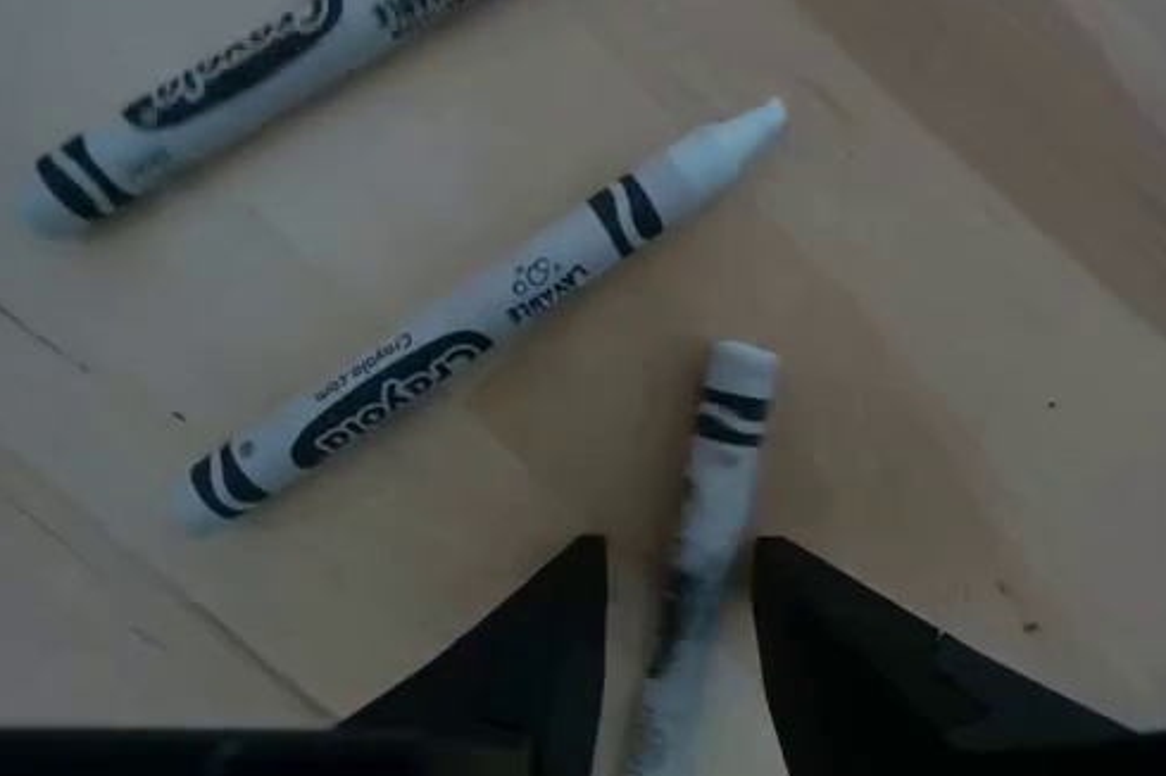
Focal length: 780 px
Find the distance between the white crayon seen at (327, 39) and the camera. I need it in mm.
85

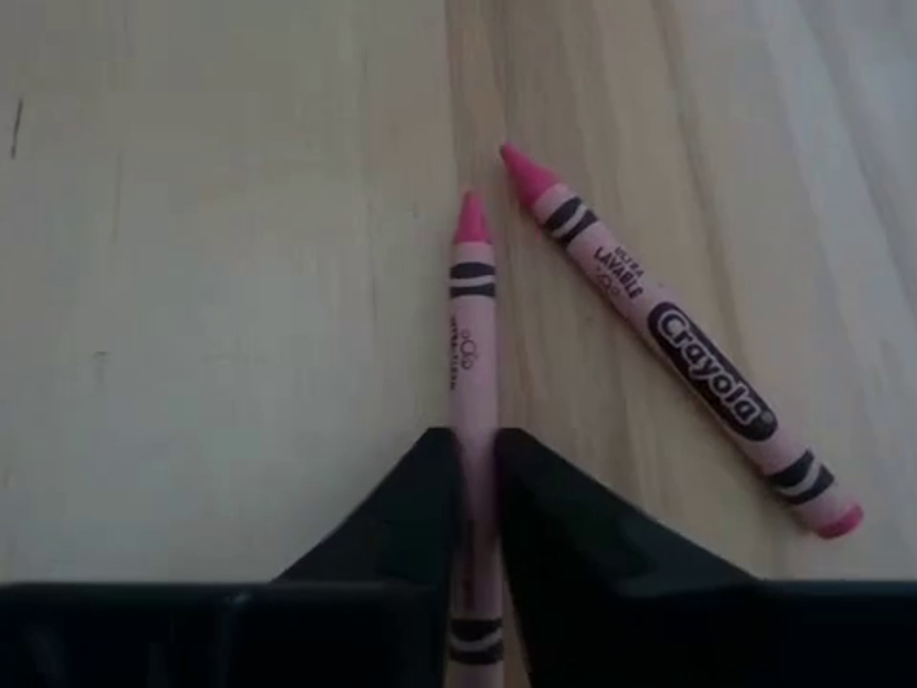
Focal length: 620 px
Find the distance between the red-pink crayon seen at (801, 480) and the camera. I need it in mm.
102

